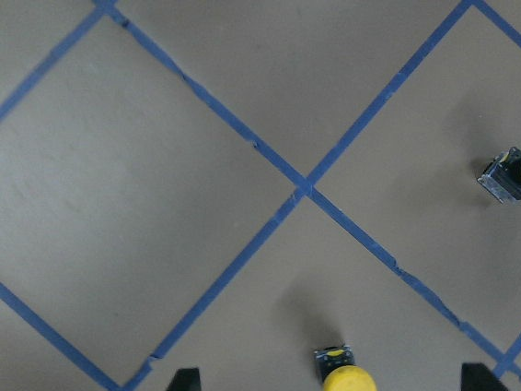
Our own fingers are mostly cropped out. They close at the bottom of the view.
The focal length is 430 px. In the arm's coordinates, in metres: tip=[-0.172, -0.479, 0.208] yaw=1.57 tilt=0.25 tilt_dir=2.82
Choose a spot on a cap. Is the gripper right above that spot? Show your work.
Cap: pixel (348, 387)
Spot straight below the gripper: (292, 318)
Error right in the image ≈ 0.034 m
Error up in the image ≈ -0.041 m
Image right, in the arm's axes = (cos(yaw), sin(yaw)) = (cos(1.57), sin(1.57)) = (0.001, 1.000)
Image up, in the arm's axes = (-sin(yaw), cos(yaw)) = (-1.000, 0.001)
Move = error right * image right + error up * image up = 0.034 * (0.001, 1.000) + (-0.041) * (-1.000, 0.001) = (0.041, 0.034) m
Target = tip + move = (-0.172, -0.479) + (0.041, 0.034) = (-0.131, -0.445) m
Length of the move = sqrt(0.041^2 + 0.034^2) = 0.053 m
Lined up (within 0.02 m)? 0.053 >= 0.02, so no
